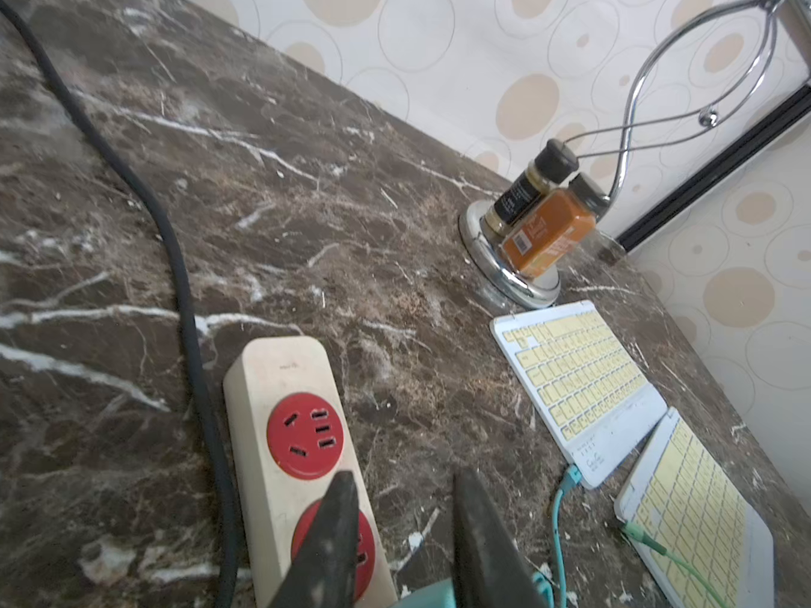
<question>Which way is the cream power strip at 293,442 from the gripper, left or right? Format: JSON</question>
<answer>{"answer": "left"}</answer>
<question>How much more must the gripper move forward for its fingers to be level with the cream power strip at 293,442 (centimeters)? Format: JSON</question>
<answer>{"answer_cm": 6.4}</answer>
